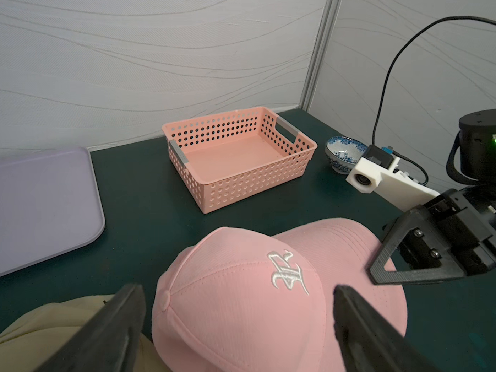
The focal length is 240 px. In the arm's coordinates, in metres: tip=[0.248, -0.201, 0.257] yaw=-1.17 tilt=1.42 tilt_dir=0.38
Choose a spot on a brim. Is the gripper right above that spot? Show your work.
Brim: pixel (337, 243)
Where the gripper would land: below the picture
Offset right in the picture: about 0.110 m
Offset up in the picture: about 0.100 m
Picture right, in the arm's axes = (cos(yaw), sin(yaw)) = (cos(-1.17), sin(-1.17)) = (0.390, -0.921)
Picture up, in the arm's axes = (-sin(yaw), cos(yaw)) = (0.921, 0.390)
Move = offset right * picture right + offset up * picture up = 0.110 * (0.390, -0.921) + 0.100 * (0.921, 0.390) = (0.135, -0.062) m
Target = tip + move = (0.248, -0.201) + (0.135, -0.062) = (0.383, -0.263) m
Length of the move = sqrt(0.135^2 + (-0.062)^2) = 0.149 m
Lined up (within 0.02 m)? 0.149 >= 0.02, so no
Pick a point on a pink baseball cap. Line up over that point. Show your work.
Pink baseball cap: pixel (242, 313)
Where the gripper would land: below the picture
Offset right in the picture: about 0.010 m
Offset up in the picture: about 0.024 m
Picture right, in the arm's axes = (cos(yaw), sin(yaw)) = (cos(-1.17), sin(-1.17)) = (0.390, -0.921)
Picture up, in the arm's axes = (-sin(yaw), cos(yaw)) = (0.921, 0.390)
Move = offset right * picture right + offset up * picture up = 0.010 * (0.390, -0.921) + 0.024 * (0.921, 0.390) = (0.026, 0.000) m
Target = tip + move = (0.248, -0.201) + (0.026, 0.000) = (0.274, -0.201) m
Length of the move = sqrt(0.026^2 + 0.000^2) = 0.026 m
Lined up to begin with (within 0.02 m)? 0.026 >= 0.02, so no
